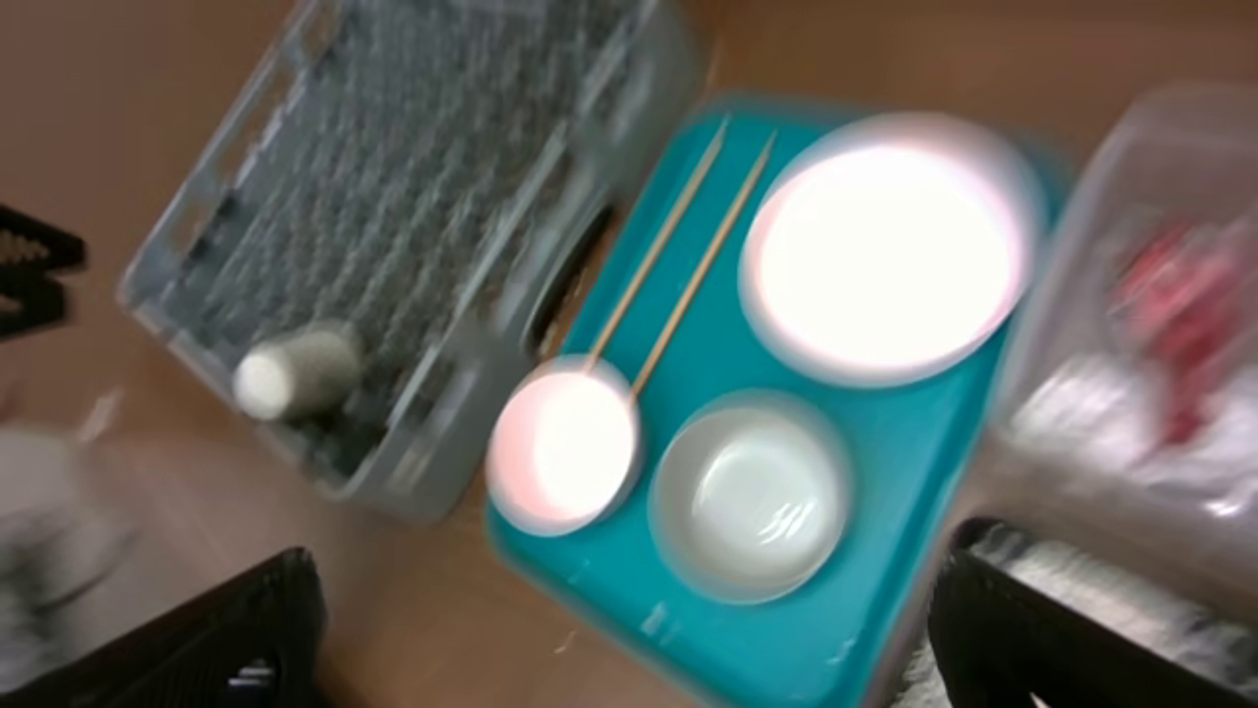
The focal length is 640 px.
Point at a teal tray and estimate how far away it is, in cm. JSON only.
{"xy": [783, 651], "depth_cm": 40.3}
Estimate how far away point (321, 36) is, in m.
0.78
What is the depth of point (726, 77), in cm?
59.0
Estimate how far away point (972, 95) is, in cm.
48.3
